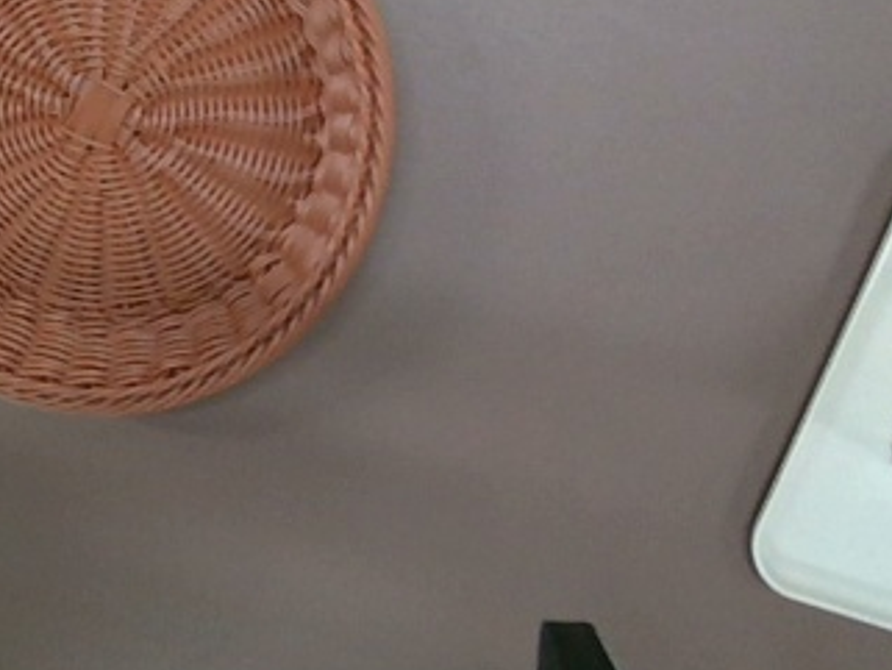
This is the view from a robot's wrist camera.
[INFO] in-hand camera vertical offset from the gripper axis to the reddish-brown wicker basket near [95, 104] (cm; positive means down): -8.2
[INFO] hand lateral shift for the reddish-brown wicker basket (cm; use signs: + is right): -9.6
[INFO] the reddish-brown wicker basket offset from the gripper tips along pointing direction (cm): 41.2
